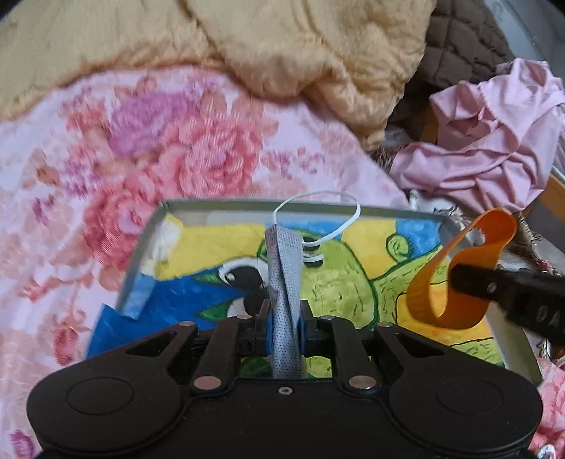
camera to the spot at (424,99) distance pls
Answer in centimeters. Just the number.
45.8
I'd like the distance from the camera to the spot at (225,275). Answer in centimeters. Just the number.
23.6
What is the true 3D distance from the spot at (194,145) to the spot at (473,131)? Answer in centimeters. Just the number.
46.4
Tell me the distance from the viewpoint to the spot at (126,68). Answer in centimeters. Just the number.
30.9
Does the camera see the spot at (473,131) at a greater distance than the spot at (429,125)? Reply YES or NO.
NO
